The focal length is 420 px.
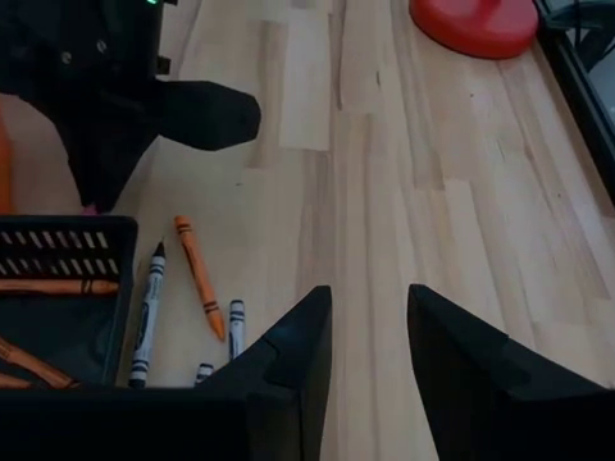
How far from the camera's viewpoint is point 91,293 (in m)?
0.26

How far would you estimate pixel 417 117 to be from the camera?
0.38 m

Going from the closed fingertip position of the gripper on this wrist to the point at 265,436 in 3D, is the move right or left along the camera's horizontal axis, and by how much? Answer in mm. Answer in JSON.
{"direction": "left", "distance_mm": 21}

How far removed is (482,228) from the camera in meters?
0.32

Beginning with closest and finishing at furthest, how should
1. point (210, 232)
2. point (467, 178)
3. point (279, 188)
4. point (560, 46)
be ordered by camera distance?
point (210, 232) → point (279, 188) → point (467, 178) → point (560, 46)

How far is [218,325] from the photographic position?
0.25 metres

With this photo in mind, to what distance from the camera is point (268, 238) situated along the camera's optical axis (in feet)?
0.96

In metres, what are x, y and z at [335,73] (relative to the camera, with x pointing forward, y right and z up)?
(0.399, 0.027, 0.151)

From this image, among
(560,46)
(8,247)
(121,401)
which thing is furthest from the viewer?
(560,46)

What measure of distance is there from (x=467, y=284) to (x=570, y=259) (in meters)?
0.10

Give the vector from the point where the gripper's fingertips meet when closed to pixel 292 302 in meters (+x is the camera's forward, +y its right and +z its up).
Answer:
(0.162, -0.026, -0.028)

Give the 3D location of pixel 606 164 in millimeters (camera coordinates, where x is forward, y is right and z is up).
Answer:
(359, 272, 60)

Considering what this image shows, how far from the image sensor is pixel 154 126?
22.8cm

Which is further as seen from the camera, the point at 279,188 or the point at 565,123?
the point at 565,123

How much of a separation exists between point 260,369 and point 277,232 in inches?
9.28

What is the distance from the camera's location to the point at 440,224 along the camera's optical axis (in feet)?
1.03

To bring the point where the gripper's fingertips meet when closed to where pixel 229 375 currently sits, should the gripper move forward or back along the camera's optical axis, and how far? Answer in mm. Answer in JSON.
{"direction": "back", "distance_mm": 47}

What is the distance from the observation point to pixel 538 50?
462 millimetres

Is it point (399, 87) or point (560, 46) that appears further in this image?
point (560, 46)

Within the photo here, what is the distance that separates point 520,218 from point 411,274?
0.373ft

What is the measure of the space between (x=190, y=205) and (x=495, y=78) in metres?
0.34

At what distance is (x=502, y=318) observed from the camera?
0.911 ft

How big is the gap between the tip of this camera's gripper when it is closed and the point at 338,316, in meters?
0.16

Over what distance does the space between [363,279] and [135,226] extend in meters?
0.15

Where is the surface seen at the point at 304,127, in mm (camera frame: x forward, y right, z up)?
(357, -2, 88)

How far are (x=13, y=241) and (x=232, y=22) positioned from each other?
0.30m

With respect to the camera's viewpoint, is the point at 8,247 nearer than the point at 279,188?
Yes
